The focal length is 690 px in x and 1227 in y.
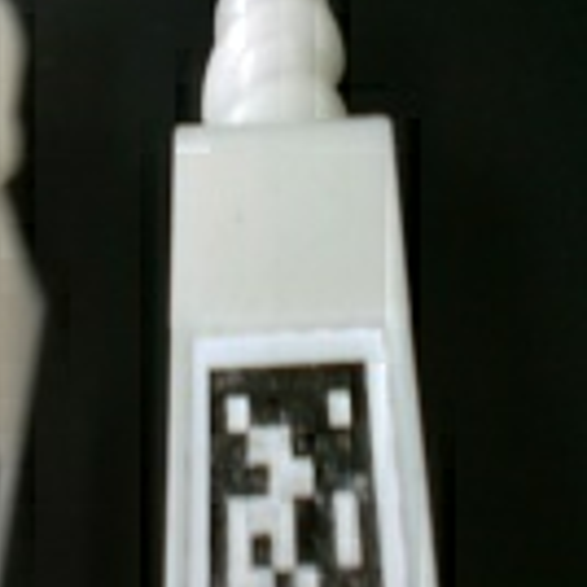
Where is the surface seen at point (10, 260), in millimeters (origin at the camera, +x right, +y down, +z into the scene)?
(-46, -3, 111)

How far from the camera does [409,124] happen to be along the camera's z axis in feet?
0.454

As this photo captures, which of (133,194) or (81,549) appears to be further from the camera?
(133,194)

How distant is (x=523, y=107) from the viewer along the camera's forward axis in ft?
0.457

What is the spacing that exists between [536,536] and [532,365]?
0.018m

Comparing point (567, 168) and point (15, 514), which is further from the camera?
point (567, 168)

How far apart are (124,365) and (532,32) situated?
0.090 m

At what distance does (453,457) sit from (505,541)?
11mm

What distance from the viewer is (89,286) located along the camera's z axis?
0.415 ft

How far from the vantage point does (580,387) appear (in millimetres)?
121

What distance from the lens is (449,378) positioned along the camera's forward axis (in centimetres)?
12.1

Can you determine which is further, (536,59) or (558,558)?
(536,59)

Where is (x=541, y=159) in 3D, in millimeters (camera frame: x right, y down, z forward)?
(47, -14, 135)

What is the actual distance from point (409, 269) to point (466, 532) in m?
0.029

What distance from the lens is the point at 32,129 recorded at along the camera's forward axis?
138mm

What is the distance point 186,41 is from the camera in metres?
0.145

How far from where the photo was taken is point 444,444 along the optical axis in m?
0.117

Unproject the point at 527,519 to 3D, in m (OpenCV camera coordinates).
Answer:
(0.038, 0.020, 0.114)

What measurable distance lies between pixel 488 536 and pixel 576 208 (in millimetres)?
42

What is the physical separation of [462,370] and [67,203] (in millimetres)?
76

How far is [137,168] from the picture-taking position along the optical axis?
0.135 metres
